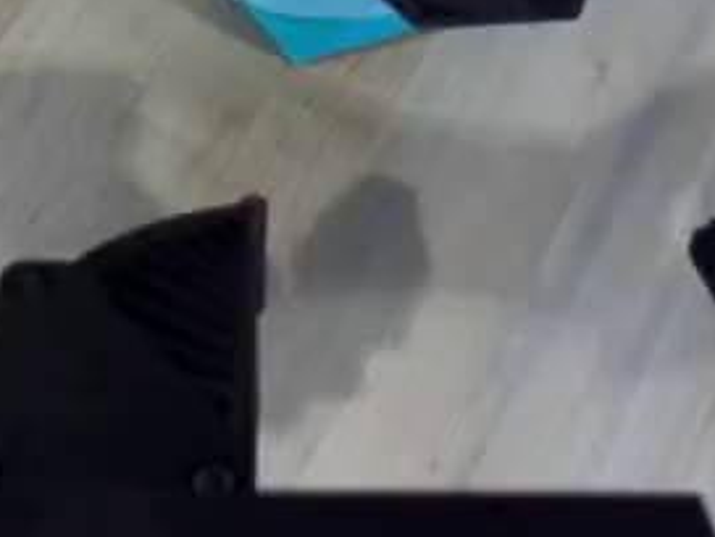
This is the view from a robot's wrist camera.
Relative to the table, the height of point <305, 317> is 0 cm.
